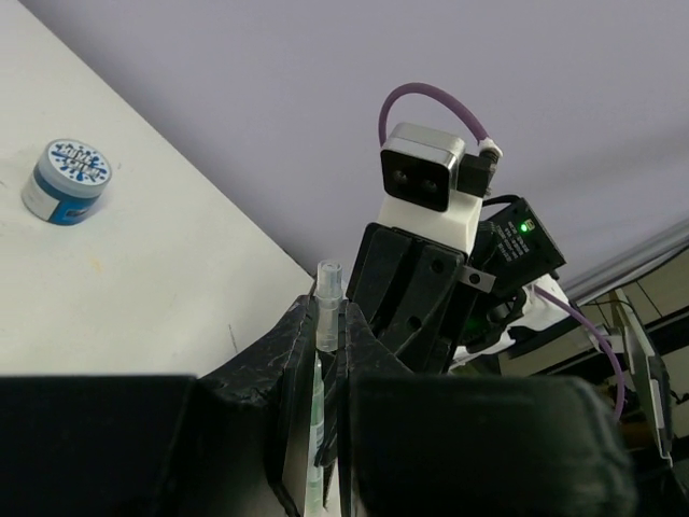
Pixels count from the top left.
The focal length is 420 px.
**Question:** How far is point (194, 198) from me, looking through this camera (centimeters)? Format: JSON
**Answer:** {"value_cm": 64.5}

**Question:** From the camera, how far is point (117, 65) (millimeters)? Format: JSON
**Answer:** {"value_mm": 666}

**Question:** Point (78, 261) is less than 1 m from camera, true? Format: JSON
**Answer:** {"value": true}

